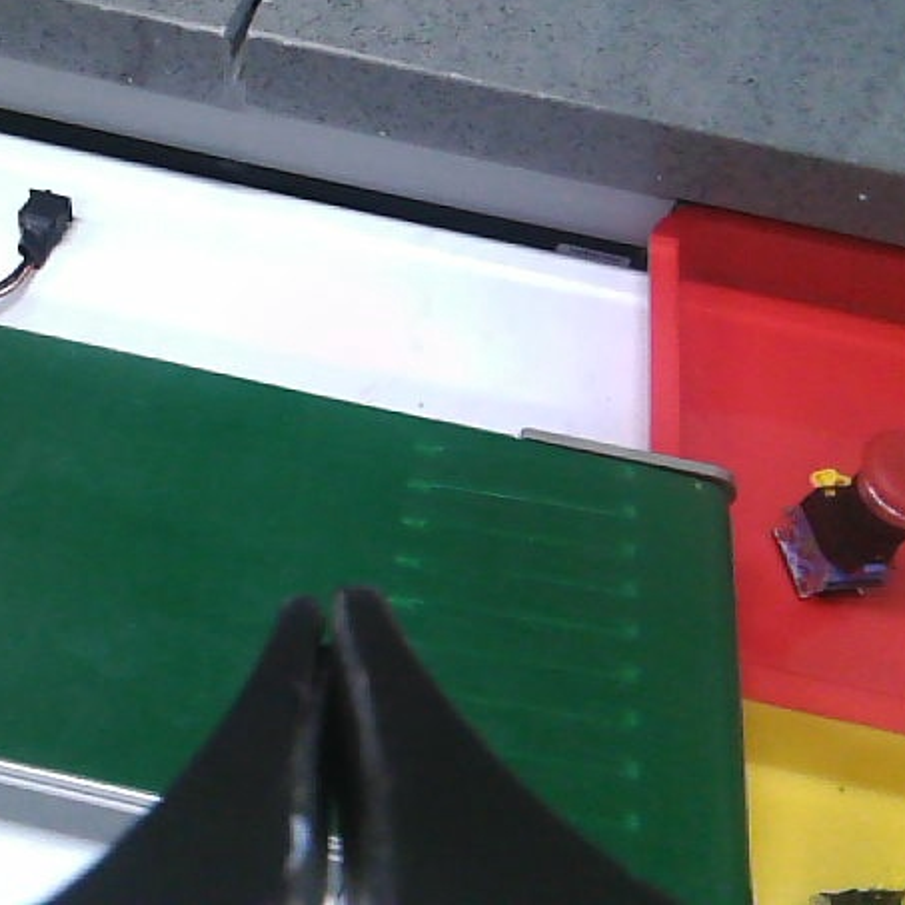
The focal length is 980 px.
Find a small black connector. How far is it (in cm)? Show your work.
Pixel: (44, 216)
Edge pixels: (18, 214), (61, 238)
Apparent size = √((61 - 18)² + (238 - 214)²) = 49 px
Physical size ≈ 2.3 cm
Depth = focal length · physical size / apparent size = 980 · 2.3 / 49 = 46.0 cm
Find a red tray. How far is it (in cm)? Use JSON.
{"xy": [800, 340], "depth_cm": 48.8}
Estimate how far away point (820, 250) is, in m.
0.474
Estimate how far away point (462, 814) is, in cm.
7.0
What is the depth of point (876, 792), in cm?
35.6
